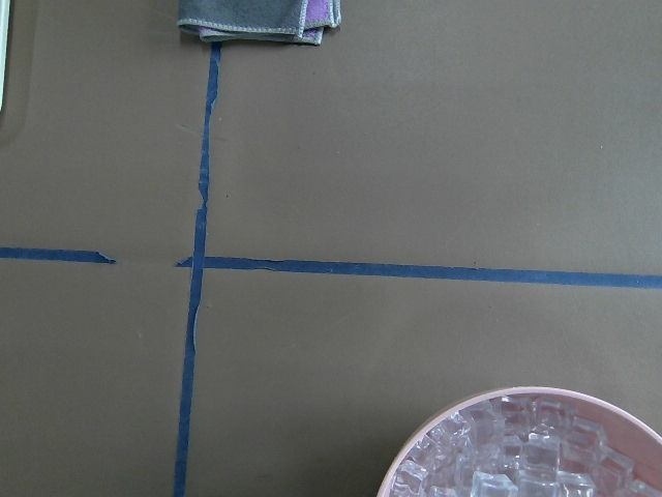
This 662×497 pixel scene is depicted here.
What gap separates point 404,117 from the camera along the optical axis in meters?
0.404

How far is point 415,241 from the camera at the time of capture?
1.294ft

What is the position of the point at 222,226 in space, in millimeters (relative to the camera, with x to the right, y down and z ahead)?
(-94, -18, 411)

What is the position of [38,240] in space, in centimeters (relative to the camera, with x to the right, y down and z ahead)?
(-26.2, -0.6, 42.7)

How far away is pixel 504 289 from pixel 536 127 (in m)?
0.135

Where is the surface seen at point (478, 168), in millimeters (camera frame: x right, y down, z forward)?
(121, -65, 395)

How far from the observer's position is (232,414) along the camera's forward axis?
1.299 ft

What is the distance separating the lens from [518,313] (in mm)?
381

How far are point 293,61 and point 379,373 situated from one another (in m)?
0.276

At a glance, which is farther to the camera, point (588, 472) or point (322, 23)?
point (322, 23)

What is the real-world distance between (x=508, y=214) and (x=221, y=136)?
0.826 feet

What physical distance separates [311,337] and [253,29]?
0.267 m

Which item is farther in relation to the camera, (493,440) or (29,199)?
(29,199)

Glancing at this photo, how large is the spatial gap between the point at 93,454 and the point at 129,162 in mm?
253

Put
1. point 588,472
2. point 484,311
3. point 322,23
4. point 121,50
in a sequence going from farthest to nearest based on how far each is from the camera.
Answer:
point 121,50 → point 322,23 → point 484,311 → point 588,472

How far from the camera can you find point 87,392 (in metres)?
0.409

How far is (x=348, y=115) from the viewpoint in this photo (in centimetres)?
40.9

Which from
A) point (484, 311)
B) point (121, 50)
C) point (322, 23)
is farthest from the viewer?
point (121, 50)

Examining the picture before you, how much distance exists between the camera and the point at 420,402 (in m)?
0.382

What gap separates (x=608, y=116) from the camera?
0.388 metres

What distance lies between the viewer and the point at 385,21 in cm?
41.4

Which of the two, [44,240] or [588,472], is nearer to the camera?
[588,472]

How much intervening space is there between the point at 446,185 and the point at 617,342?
7.08 inches
